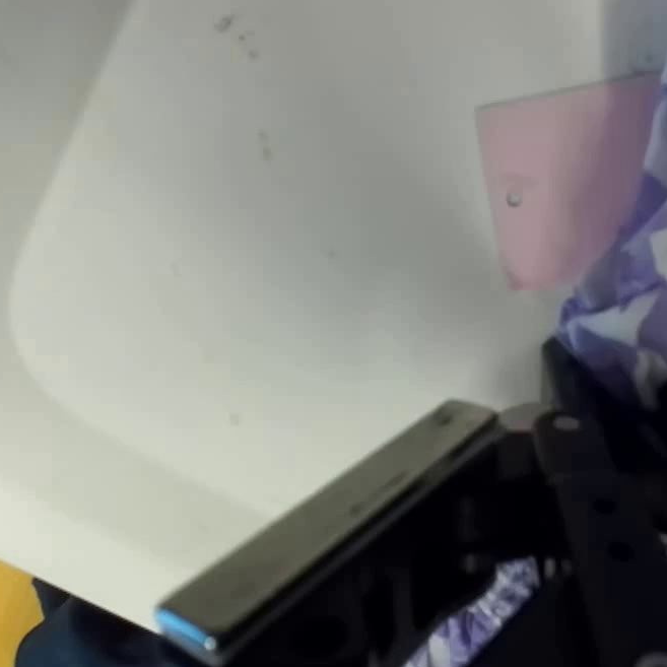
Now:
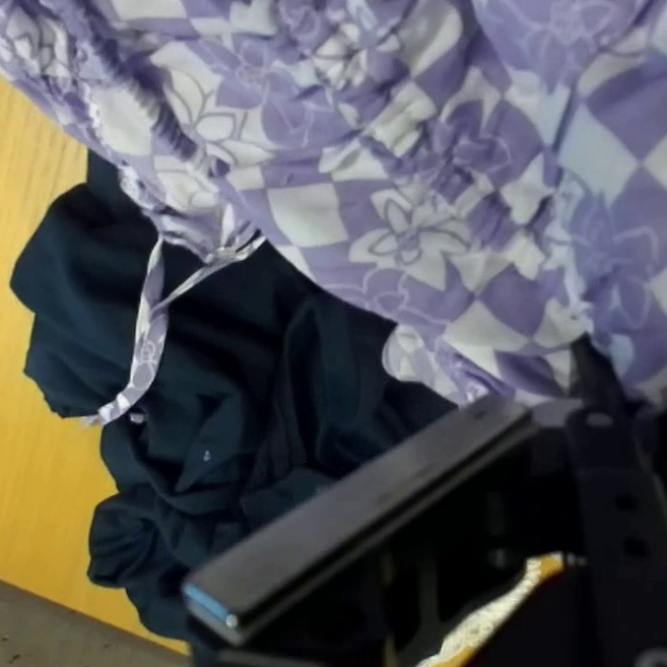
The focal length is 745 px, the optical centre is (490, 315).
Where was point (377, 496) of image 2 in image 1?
on the gripper
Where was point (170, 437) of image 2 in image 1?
out of view
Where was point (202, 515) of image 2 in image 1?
out of view
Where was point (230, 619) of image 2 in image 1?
on the gripper
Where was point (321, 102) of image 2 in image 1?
out of view
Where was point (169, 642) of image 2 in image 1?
on the gripper
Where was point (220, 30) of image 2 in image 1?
out of view
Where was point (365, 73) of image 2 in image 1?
out of view
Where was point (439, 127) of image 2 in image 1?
out of view
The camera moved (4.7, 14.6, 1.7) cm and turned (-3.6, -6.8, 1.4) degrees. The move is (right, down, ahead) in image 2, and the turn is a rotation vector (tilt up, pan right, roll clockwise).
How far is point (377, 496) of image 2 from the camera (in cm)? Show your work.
In image 1: it moves with the camera, so can't triangulate
Estimated depth ≈ 10.3 cm
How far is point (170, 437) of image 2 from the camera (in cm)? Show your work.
In image 1: out of view, so can't triangulate
Estimated depth ≈ 31.8 cm
